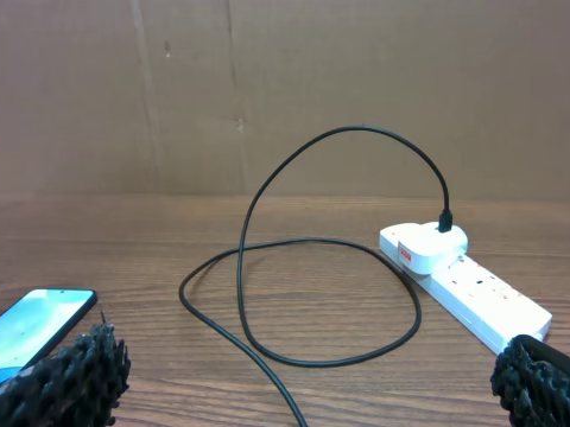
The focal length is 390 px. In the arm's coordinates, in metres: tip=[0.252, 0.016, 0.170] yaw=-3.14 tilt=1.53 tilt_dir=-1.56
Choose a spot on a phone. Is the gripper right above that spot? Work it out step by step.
Phone: pixel (27, 331)
Spot straight below the gripper: below the picture
Offset right in the picture ≈ -0.274 m
Offset up in the picture ≈ 0.191 m
Picture right, in the arm's axes = (cos(yaw), sin(yaw)) = (cos(-3.14), sin(-3.14)) = (-1.000, -0.002)
Picture up, in the arm's axes = (-sin(yaw), cos(yaw)) = (0.002, -1.000)
Move = offset right × picture right + offset up × picture up = -0.274 × (-1.000, -0.002) + 0.191 × (0.002, -1.000) = (0.274, -0.190) m
Goal = tip + move = (0.252, 0.016) + (0.274, -0.190) = (0.526, -0.174) m
Length of the move = √(0.274² + (-0.190)²) = 0.333 m
Lined up (within 0.02 m)? 0.333 ≥ 0.02, so no
